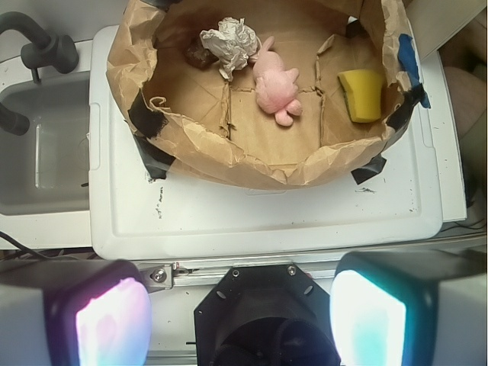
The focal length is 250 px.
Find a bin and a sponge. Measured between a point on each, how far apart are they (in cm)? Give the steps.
Bin: pixel (252, 164), depth ≈ 17.6 cm
Sponge: pixel (362, 96), depth ≈ 26.5 cm
Offset across the image ≈ 15.2 cm
Depth offset = 26.5 - 17.6 = 8.9 cm
Total distance = √(offset across the image² + depth offset²) = √(15.2² + 8.9²) = 17.6 cm
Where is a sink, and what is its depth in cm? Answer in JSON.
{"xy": [46, 152], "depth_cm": 33.4}
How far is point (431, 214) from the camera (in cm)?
27.7
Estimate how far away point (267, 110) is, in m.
0.278
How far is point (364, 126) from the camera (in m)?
0.281
